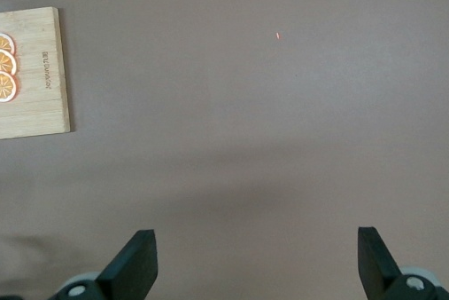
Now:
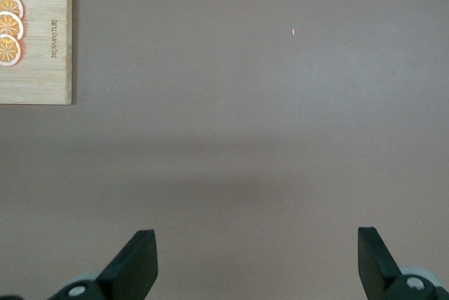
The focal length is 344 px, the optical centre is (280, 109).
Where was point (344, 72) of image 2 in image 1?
[333, 69]
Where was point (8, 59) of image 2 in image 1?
[5, 95]
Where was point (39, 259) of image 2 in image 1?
[55, 287]
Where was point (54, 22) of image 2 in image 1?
[45, 54]
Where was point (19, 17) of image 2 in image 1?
[11, 53]
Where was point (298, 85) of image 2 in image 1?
[288, 87]
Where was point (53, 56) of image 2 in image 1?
[48, 87]
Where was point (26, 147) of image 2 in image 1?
[31, 179]
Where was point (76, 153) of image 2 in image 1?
[80, 179]
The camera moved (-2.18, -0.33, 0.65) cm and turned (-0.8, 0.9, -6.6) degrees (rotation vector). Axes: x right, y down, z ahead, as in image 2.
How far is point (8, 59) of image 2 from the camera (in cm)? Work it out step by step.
Match in image 1: (5, 95)
Lens distortion: small
Corrected for the turn = (5, 95) rotated by (0.8, -0.9, 6.6) degrees = (-1, 58)
Shift in x = -1 - 8 = -9 px, too small to triangulate
Depth by eye: about 62.4 cm
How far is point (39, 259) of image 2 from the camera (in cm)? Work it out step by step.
Match in image 1: (55, 287)
Lens distortion: small
Corrected for the turn = (55, 287) rotated by (0.8, -0.9, 6.6) degrees = (30, 255)
Shift in x = 30 - 39 = -9 px, too small to triangulate
Depth by eye: about 64.9 cm
